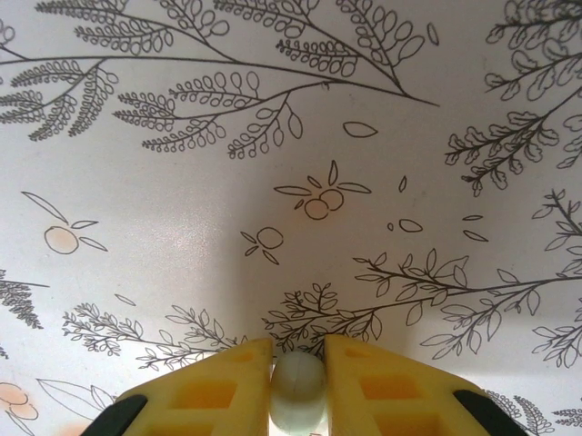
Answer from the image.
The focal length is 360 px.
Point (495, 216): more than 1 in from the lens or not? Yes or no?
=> yes
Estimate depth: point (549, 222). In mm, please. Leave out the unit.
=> 73
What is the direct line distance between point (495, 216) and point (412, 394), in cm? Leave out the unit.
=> 4.0
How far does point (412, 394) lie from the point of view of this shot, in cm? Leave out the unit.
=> 6.8
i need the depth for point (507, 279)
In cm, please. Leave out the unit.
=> 7.9
